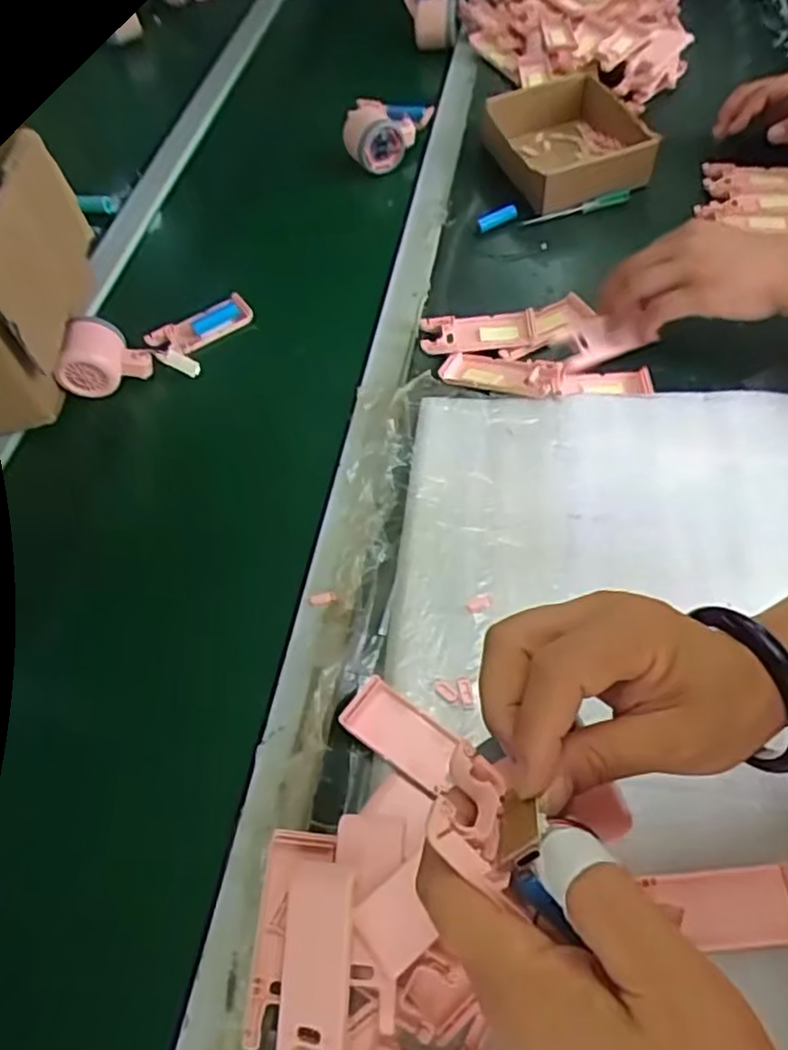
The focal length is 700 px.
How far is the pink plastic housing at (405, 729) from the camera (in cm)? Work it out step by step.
Edges: (345, 705), (447, 786)
Actual size ≈ 8.4 cm
Apparent size = √((447 - 345)² + (786 - 705)²) = 130 px
Depth = focal length × actual size / apparent size = 700 × 8.4 / 130 = 45.2 cm
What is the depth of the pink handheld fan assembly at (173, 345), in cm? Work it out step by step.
Edges: (59, 353), (252, 321)
Actual size ≈ 18.5 cm
Apparent size = √((252 - 59)² + (353 - 321)²) = 196 px
Depth = focal length × actual size / apparent size = 700 × 18.5 / 196 = 66.1 cm
